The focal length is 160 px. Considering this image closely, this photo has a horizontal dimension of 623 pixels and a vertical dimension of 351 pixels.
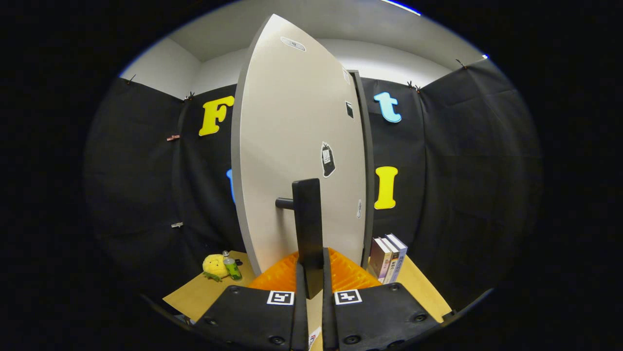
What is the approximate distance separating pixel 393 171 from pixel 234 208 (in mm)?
986

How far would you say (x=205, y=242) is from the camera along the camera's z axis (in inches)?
31.15

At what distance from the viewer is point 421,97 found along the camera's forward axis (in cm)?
82.4

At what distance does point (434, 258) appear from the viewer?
735 mm

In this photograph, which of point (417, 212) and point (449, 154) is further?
point (417, 212)

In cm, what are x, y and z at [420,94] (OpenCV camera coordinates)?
(78.8, -75.2, 82.7)

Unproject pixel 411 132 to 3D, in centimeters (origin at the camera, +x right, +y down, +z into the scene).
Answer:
(63.3, -37.7, 87.5)

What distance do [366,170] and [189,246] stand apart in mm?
1160

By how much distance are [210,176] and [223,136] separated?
11.09 inches

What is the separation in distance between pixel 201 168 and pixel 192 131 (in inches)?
12.28

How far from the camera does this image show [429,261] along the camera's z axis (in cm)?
77.3

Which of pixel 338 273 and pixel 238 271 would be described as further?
pixel 238 271

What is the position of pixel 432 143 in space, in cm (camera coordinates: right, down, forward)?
(78.0, -29.3, 82.7)

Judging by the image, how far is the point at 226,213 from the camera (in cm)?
81.7

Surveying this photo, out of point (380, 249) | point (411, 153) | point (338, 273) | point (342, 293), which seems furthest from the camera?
point (411, 153)

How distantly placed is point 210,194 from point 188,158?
1.040 ft

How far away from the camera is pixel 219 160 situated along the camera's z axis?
2.617ft

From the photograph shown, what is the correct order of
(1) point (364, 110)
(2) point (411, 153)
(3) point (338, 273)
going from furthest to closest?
(2) point (411, 153)
(1) point (364, 110)
(3) point (338, 273)

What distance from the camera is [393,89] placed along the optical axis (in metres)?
0.853

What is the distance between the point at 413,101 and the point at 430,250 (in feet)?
4.016

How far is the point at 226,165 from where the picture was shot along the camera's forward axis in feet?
2.631

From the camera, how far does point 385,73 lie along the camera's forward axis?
0.848 m

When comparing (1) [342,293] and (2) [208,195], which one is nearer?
(1) [342,293]
